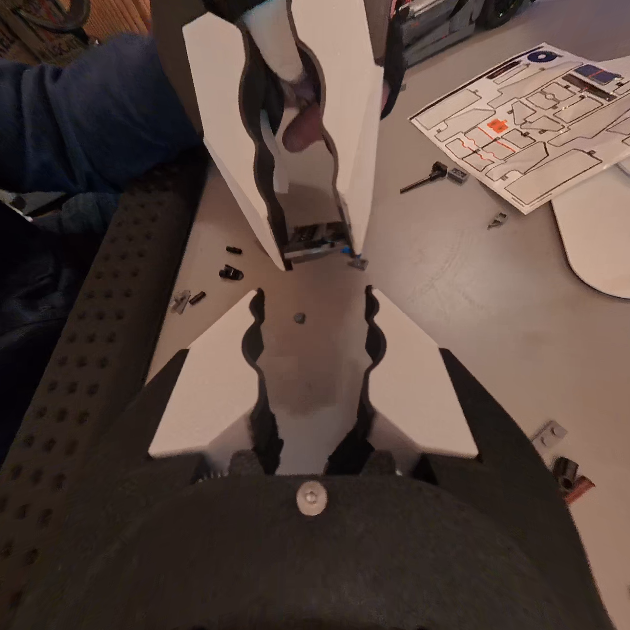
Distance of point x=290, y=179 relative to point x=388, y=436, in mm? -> 279
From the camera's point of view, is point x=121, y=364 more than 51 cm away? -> no
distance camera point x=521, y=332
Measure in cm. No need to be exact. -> 17
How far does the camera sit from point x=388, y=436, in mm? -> 68
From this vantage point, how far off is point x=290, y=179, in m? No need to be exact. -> 0.28
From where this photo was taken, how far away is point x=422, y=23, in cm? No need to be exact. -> 27
